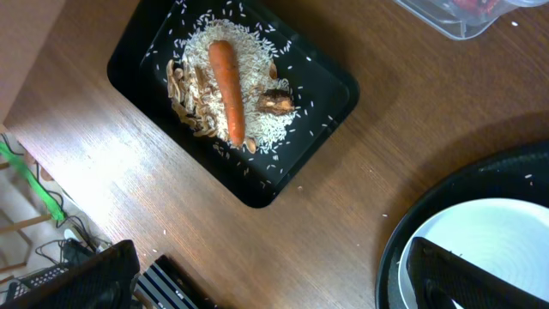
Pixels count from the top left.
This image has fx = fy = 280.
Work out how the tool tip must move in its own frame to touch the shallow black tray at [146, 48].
173 mm left, 38 mm up, 324 mm forward

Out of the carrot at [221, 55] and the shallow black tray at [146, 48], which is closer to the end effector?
the carrot

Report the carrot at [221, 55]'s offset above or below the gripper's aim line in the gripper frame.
35 mm up

